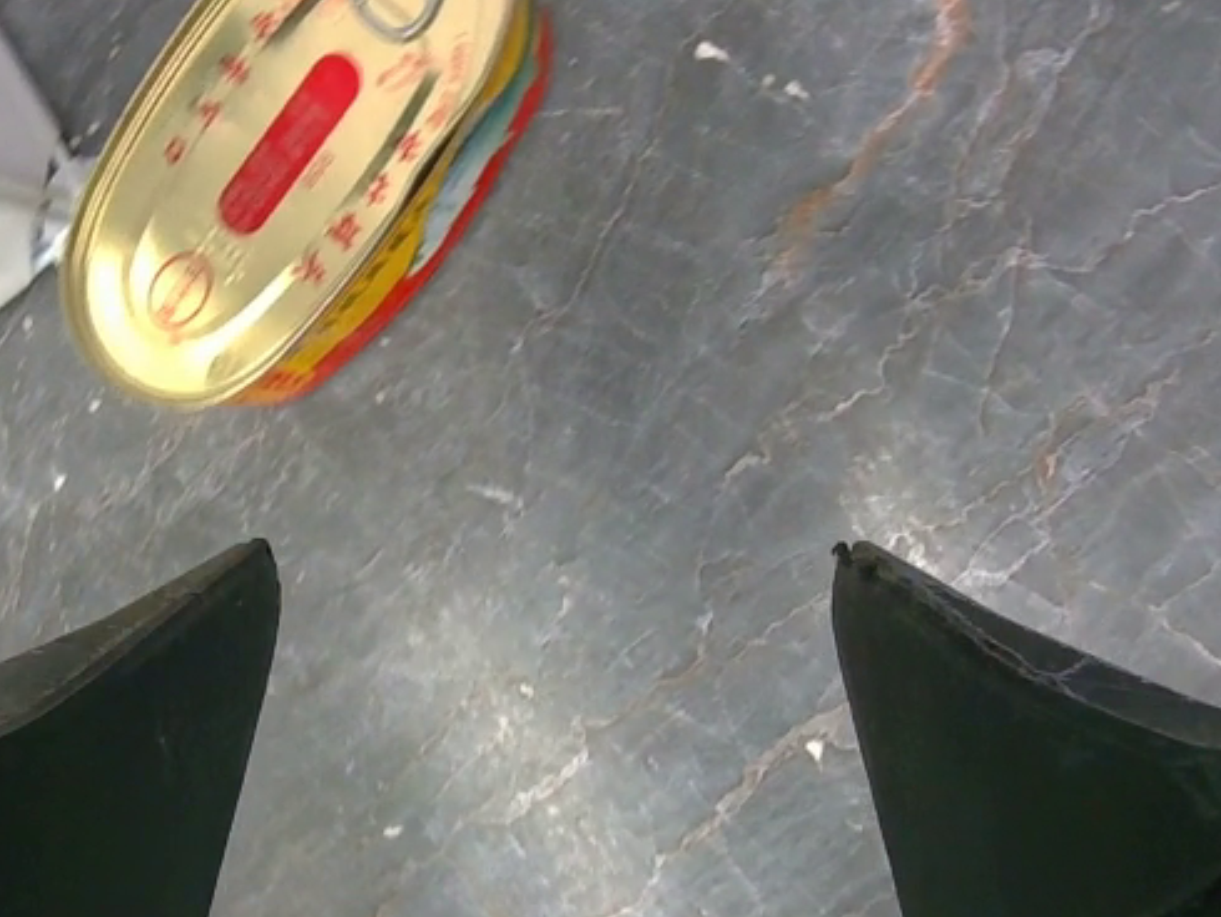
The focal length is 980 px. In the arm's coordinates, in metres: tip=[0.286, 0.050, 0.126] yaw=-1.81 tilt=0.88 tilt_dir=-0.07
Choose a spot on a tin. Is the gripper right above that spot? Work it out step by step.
Tin: at (322, 128)
Going straight down, the gripper lands at: (639, 518)
Offset right in the image ≈ -0.071 m
Offset up in the image ≈ 0.096 m
Image right, in the arm's axes = (cos(yaw), sin(yaw)) = (cos(-1.81), sin(-1.81)) = (-0.237, -0.972)
Image up, in the arm's axes = (-sin(yaw), cos(yaw)) = (0.972, -0.237)
Move = offset right · image right + offset up · image up = -0.071 · (-0.237, -0.972) + 0.096 · (0.972, -0.237) = (0.110, 0.046) m
New position = tip + move = (0.286, 0.050) + (0.110, 0.046) = (0.396, 0.096) m
Length of the move = √(0.110² + 0.046²) = 0.119 m
Lined up (within 0.02 m)? 0.119 ≥ 0.02, so no
